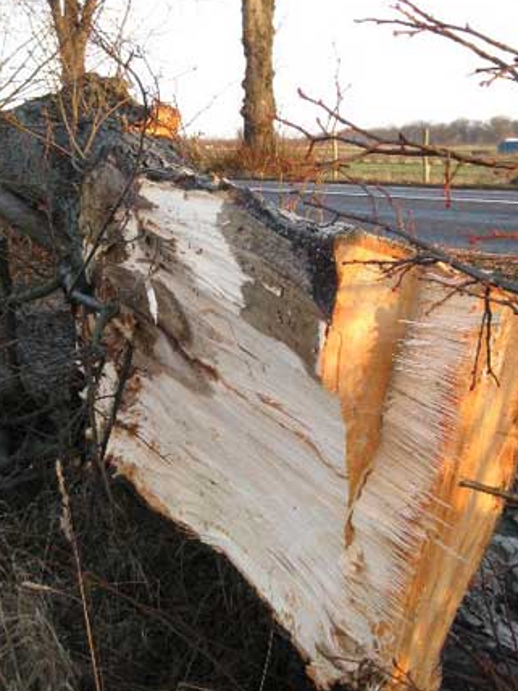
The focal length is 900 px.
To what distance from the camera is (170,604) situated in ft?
8.30

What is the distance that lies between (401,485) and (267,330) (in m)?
0.41

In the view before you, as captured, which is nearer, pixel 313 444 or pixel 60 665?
pixel 313 444

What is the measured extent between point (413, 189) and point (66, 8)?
5.98 meters

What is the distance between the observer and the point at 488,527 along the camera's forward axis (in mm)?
2124

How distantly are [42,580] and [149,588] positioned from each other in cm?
35

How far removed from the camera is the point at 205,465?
2.15 metres

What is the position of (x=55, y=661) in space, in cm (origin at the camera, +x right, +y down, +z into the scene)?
(-49, 75, 218)

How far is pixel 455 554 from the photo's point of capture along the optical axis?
6.46ft

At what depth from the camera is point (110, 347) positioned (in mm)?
2369

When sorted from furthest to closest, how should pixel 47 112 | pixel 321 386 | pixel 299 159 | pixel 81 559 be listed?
pixel 47 112
pixel 81 559
pixel 299 159
pixel 321 386

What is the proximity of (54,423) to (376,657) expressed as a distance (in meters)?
1.68

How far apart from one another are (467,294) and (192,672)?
1.18 metres

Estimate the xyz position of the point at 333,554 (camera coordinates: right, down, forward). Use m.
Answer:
(0.15, 0.43, 1.92)

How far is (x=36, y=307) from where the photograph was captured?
3327mm

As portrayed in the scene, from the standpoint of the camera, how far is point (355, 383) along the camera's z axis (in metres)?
1.79

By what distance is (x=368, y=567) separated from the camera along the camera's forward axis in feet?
6.20

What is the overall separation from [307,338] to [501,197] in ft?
25.7

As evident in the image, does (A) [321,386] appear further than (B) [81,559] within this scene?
No

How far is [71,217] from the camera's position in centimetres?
301

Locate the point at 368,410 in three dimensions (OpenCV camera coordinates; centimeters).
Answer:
(22, 13, 184)

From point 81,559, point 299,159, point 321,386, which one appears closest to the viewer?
point 321,386

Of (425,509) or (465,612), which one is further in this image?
(465,612)
